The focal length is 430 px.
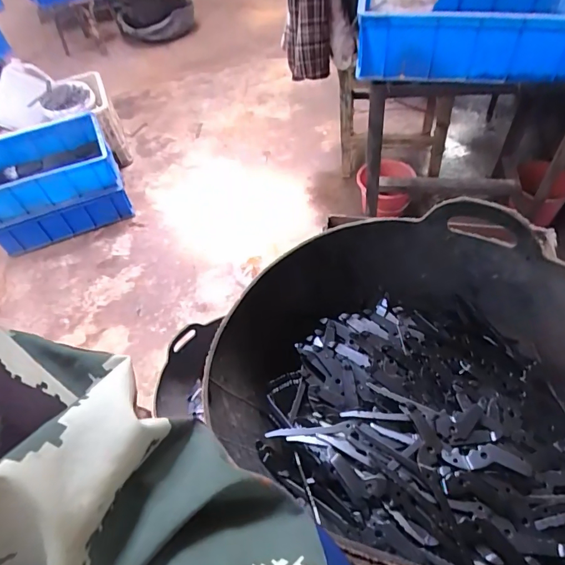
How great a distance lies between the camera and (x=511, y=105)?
1.92 meters

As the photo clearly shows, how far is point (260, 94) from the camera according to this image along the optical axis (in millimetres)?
2602

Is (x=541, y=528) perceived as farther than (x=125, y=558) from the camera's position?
Yes

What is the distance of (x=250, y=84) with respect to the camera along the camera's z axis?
104.05 inches

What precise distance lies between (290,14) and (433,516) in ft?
4.65

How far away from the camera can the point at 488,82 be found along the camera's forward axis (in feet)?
3.23

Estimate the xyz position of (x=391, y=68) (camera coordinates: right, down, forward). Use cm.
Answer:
(25.7, -50.3, 102.2)

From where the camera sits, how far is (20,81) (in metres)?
2.14

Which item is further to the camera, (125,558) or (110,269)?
(110,269)

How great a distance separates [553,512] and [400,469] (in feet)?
0.43

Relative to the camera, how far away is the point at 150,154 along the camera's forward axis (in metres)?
2.38

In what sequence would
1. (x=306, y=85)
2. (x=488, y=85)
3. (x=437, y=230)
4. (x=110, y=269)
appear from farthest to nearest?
(x=306, y=85), (x=110, y=269), (x=488, y=85), (x=437, y=230)

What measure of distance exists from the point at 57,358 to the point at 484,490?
0.35 metres

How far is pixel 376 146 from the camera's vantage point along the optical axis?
1.28m

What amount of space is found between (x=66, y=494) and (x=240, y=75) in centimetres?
281.7

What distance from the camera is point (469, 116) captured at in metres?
2.06

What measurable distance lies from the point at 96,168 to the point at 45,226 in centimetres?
31.9

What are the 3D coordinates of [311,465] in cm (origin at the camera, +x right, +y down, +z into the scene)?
(2.9, 17.8, 40.8)

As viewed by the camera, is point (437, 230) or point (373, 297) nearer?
point (437, 230)

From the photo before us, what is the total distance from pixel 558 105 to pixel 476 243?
4.240ft

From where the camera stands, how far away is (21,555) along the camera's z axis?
0.514ft

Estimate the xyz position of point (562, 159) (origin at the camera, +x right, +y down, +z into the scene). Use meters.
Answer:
(0.749, -0.327, 1.125)

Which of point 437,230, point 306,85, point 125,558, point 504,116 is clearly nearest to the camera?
point 125,558
